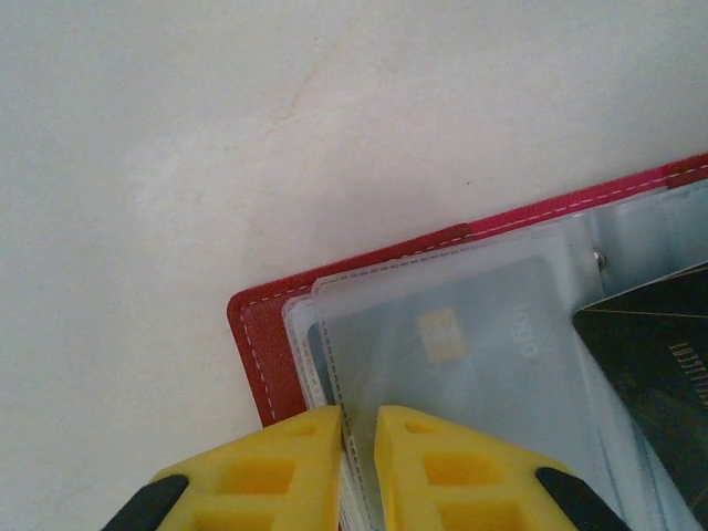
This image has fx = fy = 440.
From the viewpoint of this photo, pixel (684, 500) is 9.9 cm away.
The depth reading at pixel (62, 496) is 11.0 cm.
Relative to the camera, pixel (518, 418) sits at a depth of 9.6 cm.
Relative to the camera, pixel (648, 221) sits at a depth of 9.6 cm.
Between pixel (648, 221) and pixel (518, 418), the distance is 5.2 cm.
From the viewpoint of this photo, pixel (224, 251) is 10.3 cm away.
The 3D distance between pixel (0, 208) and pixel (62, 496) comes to 7.4 cm.
